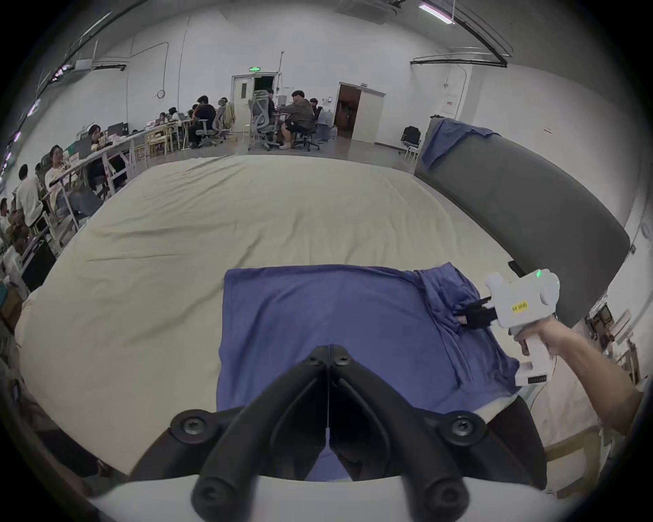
### how far past the surface at x=424, y=205 is the surface at x=291, y=99, depth-wise
In m, please. Just the number.
3.899

### Determine whether the surface at x=328, y=262 is located at a distance greater than 1m from the camera. (yes/no)
No.

### Quick one: depth of the surface at x=324, y=296? In m, please. Just the number.
0.368

